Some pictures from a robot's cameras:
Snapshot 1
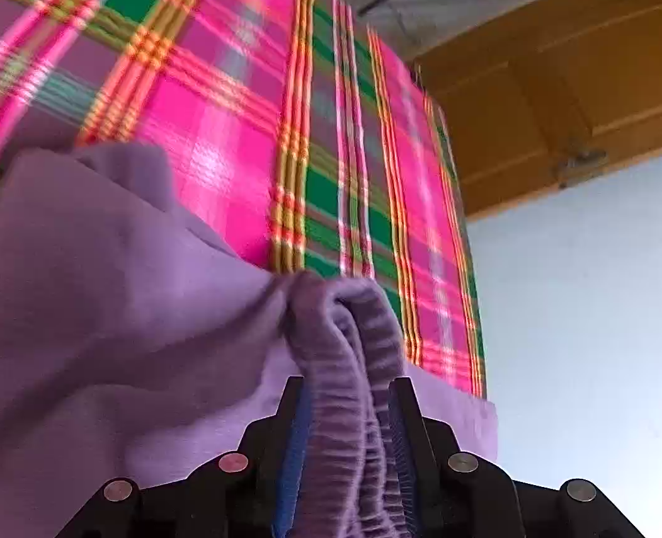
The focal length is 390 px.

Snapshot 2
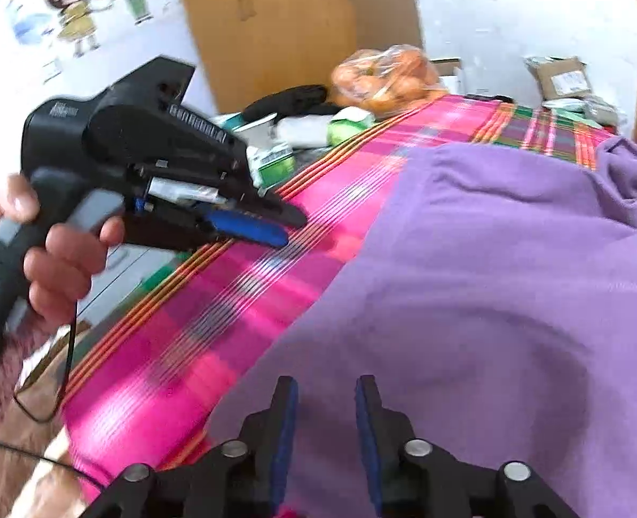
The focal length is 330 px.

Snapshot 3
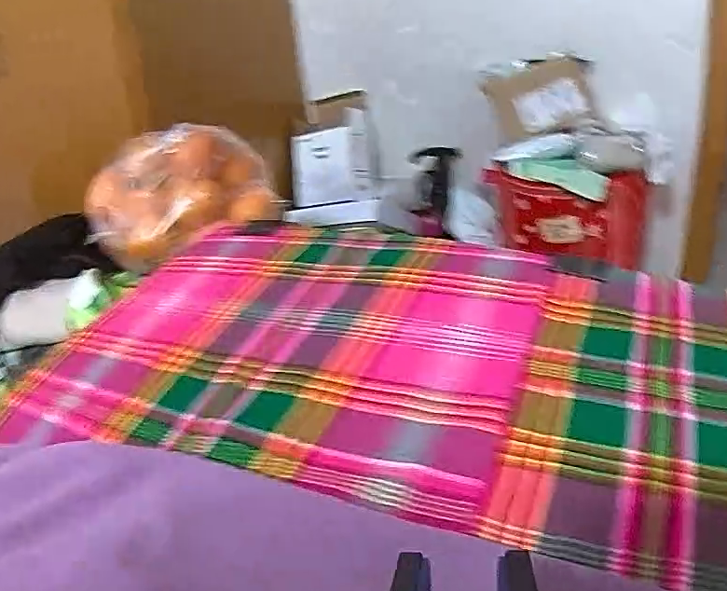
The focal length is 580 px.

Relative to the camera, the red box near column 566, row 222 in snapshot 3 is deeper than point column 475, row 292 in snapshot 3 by 59.5 centimetres.
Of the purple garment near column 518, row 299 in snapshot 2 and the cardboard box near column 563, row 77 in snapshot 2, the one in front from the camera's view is the purple garment.
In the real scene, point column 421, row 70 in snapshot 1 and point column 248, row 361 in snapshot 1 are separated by 187.9 centimetres, point to point.
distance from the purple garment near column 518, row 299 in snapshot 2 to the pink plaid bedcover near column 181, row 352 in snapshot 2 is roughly 23.0 centimetres
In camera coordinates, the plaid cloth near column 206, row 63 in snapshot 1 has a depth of 23.9 centimetres.
